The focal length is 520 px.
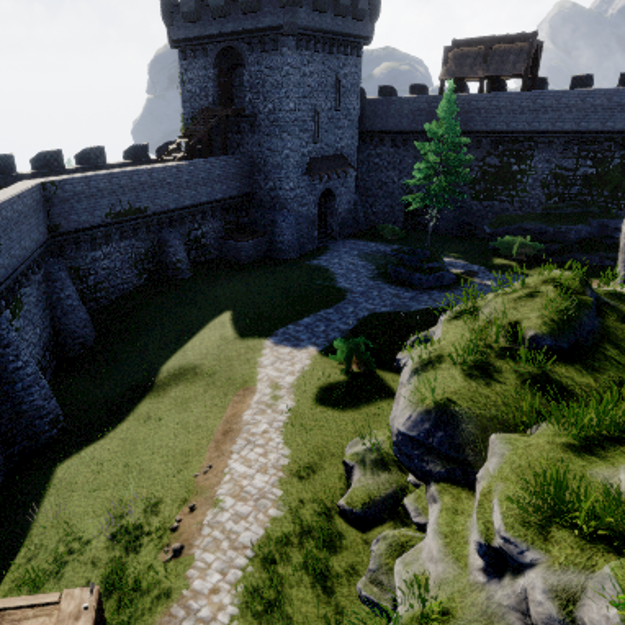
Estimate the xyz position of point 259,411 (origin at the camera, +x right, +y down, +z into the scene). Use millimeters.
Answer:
(-1895, 3446, 17791)

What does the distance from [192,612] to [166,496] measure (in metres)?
5.03

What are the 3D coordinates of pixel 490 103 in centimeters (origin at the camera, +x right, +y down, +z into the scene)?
(1277, -1523, 4183)

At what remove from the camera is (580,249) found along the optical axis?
36211 mm

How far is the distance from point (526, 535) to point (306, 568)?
626 centimetres

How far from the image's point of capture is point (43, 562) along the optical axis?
12.8m

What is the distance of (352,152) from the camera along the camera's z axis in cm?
4335

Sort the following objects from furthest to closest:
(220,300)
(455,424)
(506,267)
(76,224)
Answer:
(506,267), (220,300), (76,224), (455,424)

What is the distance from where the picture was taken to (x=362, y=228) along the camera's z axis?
4613 cm

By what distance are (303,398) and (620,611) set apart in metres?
13.8

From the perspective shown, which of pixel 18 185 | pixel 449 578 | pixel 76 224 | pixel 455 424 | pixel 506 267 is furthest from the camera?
pixel 506 267

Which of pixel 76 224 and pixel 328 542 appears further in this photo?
pixel 76 224

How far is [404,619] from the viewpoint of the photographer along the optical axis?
6623 millimetres

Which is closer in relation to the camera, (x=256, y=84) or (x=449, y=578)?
(x=449, y=578)

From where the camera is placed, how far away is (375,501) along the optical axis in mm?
12979

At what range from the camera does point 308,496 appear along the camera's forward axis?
1367 cm

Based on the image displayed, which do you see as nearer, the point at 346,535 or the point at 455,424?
the point at 455,424

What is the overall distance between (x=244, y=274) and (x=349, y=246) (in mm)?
10279

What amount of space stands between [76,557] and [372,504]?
7795 mm

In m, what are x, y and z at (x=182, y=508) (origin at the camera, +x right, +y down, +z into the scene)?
(-3.64, 5.45, 13.88)

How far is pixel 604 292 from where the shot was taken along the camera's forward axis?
1412 cm

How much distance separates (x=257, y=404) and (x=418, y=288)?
14416mm

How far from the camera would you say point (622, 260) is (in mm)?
22517
